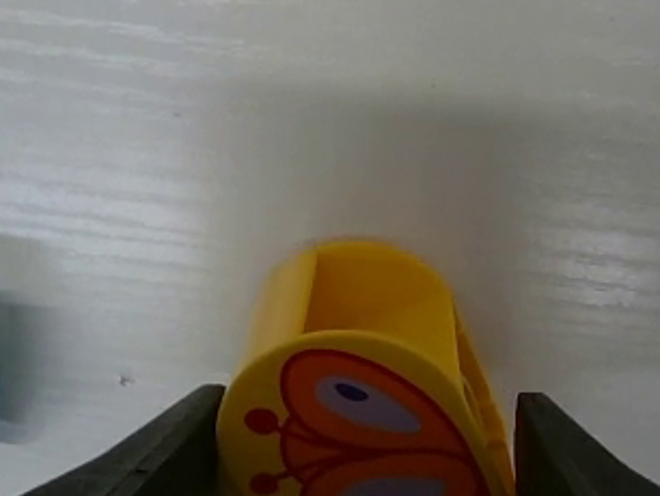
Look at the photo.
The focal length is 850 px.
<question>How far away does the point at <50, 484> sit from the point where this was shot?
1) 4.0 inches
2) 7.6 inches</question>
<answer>1)</answer>
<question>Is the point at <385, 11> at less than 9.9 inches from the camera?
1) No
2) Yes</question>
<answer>2)</answer>
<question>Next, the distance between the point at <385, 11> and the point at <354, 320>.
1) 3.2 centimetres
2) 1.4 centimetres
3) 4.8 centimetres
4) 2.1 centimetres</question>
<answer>3)</answer>
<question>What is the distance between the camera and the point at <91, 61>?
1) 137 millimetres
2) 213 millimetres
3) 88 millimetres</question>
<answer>1)</answer>
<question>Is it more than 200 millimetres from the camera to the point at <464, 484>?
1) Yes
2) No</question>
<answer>2)</answer>
